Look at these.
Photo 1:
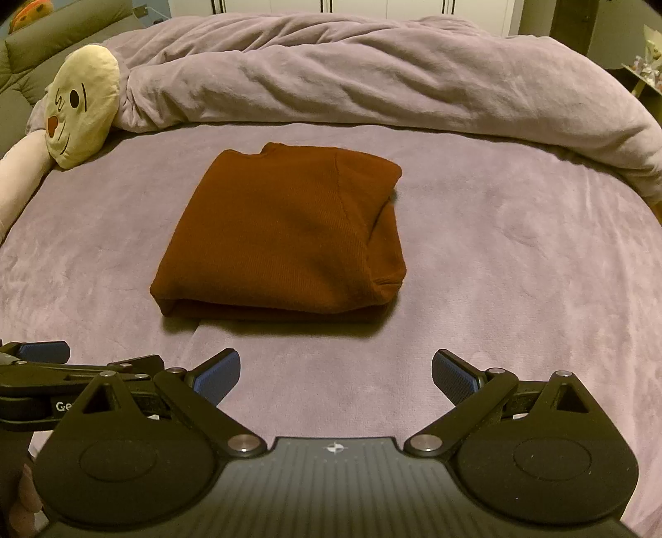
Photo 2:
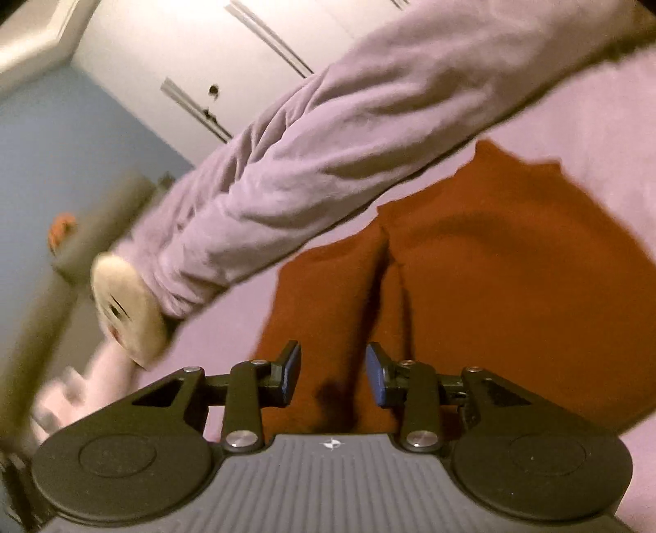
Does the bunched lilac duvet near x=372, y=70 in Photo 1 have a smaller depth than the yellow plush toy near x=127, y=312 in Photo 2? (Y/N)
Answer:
Y
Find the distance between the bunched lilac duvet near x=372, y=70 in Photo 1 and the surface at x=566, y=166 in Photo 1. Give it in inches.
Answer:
roughly 15.0 inches
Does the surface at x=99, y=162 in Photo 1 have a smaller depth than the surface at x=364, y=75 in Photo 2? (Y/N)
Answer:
N
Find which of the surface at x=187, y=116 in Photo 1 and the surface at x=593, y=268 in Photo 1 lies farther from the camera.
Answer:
the surface at x=187, y=116 in Photo 1
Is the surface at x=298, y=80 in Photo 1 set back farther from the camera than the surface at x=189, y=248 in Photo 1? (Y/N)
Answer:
Y
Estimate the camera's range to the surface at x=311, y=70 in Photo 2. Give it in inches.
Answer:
roughly 66.2 inches
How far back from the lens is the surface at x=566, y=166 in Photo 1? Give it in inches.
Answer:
roughly 16.1 inches
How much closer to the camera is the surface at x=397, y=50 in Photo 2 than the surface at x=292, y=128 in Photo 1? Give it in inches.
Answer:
7.6 inches
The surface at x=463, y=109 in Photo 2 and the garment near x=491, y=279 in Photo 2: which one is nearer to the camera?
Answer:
the garment near x=491, y=279 in Photo 2
